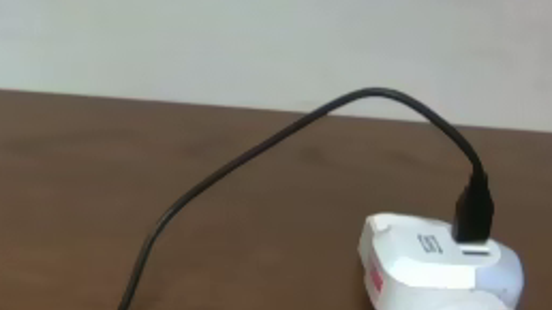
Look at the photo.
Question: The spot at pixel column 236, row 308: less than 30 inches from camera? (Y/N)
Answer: Y.

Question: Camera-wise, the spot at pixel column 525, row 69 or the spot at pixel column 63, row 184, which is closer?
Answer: The spot at pixel column 63, row 184.

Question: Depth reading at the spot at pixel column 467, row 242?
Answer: 14.2 inches.

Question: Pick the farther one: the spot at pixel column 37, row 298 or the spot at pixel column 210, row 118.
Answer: The spot at pixel column 210, row 118.

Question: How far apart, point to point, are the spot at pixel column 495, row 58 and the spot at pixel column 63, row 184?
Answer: 15.0 inches.

